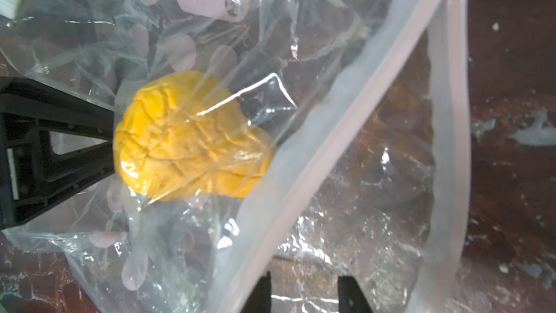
Relative to the jaws, the side-to-side position of the zip-top bag at 322,13 is 0.4 in right.
Relative to the jaws, the side-to-side position of the pear at 189,136 is 2.2 in left.
The zip-top bag at 322,13 lies at roughly 6.6 in from the camera.
The scene depth at the pear at 189,136 is 5.6 in.
